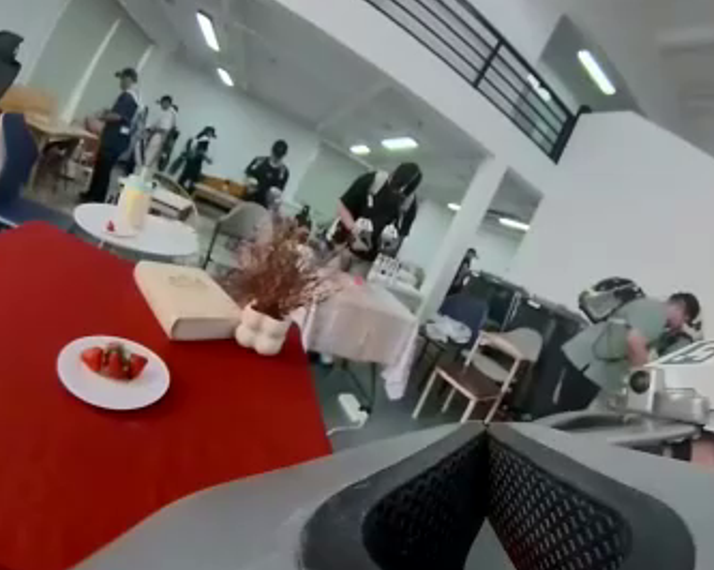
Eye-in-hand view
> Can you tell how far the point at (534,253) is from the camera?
3.48 m.
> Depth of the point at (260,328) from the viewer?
0.65 m.
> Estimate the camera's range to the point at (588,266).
2.78 m.
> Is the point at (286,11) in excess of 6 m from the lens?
Nope.
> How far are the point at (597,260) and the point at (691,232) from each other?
1.01 m.
